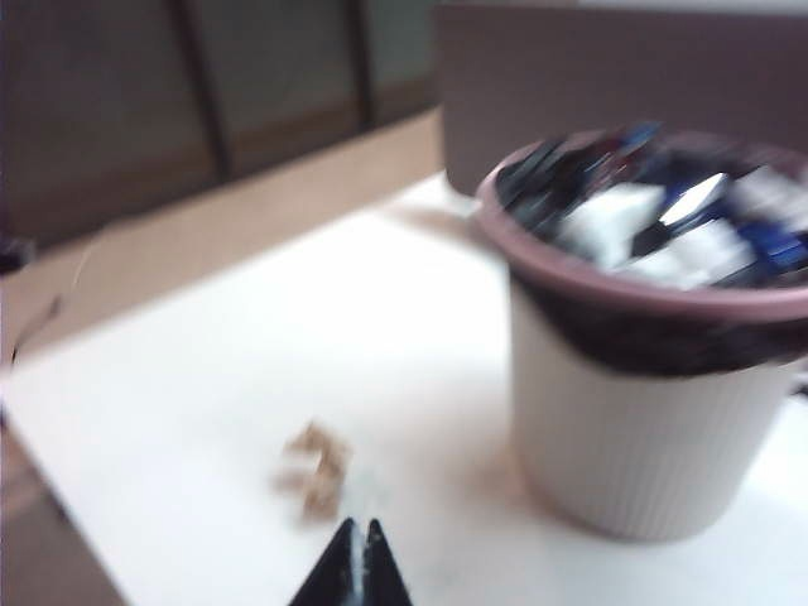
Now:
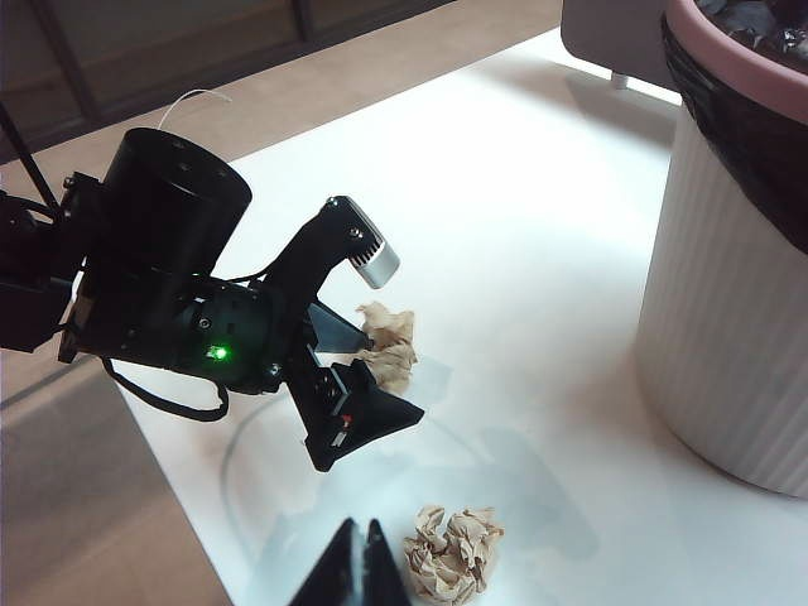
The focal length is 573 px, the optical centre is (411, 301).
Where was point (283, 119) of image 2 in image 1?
[210, 247]
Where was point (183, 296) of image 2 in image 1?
moved
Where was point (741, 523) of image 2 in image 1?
[602, 572]
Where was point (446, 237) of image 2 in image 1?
[360, 357]
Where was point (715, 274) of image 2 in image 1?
[542, 378]
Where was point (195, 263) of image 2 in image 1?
moved
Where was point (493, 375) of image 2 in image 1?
[403, 473]
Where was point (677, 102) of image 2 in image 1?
hidden
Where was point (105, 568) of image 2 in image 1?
out of view
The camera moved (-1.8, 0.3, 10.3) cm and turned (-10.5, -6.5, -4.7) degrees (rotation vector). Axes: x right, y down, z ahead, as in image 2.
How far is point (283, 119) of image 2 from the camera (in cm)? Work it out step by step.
Match in image 1: (210, 247)
Lens distortion: small
Without the rotation = (210, 247) rotated by (10.5, 6.5, 4.7) degrees = (284, 128)
Parallax in y = 128 - 119 = 9 px, too small to triangulate
Estimated depth ≈ 245.1 cm
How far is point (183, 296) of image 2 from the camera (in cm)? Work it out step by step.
Match in image 1: it moved, so can't triangulate
Estimated depth ≈ 28.3 cm
